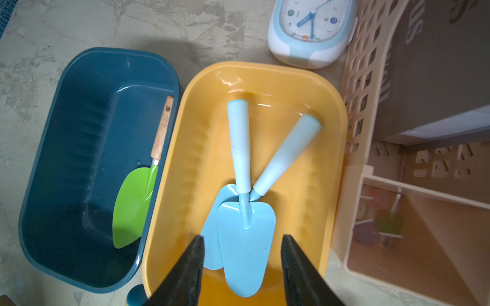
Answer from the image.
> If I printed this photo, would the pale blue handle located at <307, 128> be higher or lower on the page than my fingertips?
higher
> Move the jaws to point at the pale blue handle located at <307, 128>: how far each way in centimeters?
7.0 centimetres to the right, 2.5 centimetres up
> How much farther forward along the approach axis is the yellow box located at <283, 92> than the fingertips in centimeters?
about 15.1 centimetres
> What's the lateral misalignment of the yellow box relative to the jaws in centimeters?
4.7 centimetres to the right
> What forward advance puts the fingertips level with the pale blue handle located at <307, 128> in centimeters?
about 11.9 centimetres
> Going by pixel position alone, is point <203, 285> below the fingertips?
yes
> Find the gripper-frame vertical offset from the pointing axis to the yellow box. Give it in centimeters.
5.5 centimetres up
